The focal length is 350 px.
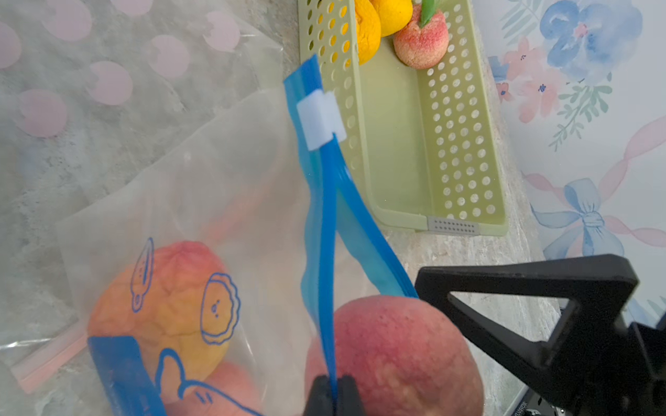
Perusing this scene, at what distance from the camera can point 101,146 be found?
20.9 centimetres

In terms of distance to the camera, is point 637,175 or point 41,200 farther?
point 637,175

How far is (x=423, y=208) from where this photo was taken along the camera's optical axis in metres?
0.41

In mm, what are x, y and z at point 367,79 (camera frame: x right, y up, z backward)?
(38, 134, -385)

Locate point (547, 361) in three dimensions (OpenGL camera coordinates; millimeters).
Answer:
(88, -59, -147)

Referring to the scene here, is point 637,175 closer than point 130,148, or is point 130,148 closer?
point 130,148

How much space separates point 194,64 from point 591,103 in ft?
2.10

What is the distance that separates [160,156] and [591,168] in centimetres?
67.2

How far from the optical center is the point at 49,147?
193mm

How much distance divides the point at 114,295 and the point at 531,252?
1.989 ft

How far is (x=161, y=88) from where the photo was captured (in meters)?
0.23

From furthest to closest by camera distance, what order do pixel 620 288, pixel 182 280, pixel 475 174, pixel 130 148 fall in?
pixel 475 174 > pixel 130 148 > pixel 182 280 > pixel 620 288

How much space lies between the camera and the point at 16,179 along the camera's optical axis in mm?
181

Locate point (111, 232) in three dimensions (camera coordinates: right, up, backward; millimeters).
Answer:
(-127, -13, -204)

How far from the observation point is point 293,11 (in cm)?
33.3

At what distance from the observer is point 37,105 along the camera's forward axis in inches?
7.54

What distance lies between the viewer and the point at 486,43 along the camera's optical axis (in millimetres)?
689

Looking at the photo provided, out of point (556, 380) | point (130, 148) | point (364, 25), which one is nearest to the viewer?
point (556, 380)

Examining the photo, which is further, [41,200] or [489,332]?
[41,200]

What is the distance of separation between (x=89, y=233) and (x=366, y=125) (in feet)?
0.85

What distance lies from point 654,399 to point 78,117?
285mm

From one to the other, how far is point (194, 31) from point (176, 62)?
0.02 meters

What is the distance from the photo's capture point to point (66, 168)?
7.71 inches
